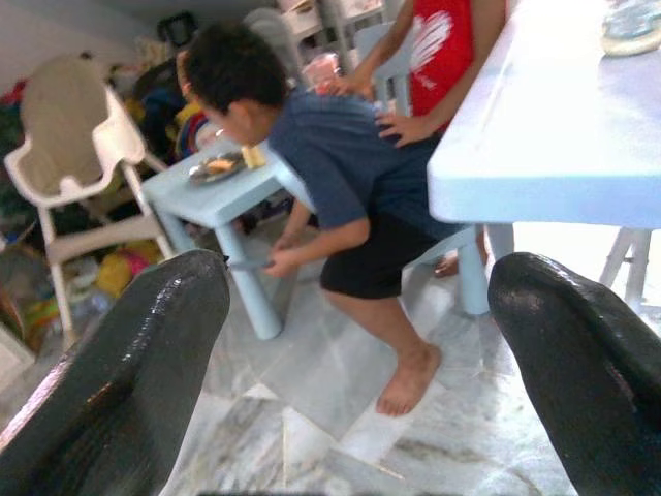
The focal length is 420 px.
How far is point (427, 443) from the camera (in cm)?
90.0
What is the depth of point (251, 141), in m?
0.853
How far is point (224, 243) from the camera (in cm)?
106.3
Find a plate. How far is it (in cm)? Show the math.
Pixel: (200, 175)
Opposite edges: (189, 175), (243, 162)
Apparent size = sqrt((243 - 189)**2 + (175 - 162)**2) = 56 px
True size ~ 16.4 cm
Distance from the camera = focal length * true size / apparent size = 420 * 16.4 / 56 = 123.0 cm
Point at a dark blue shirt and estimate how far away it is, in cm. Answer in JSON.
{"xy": [354, 173], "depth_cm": 80.7}
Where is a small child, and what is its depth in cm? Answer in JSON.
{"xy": [313, 134], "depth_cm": 76.8}
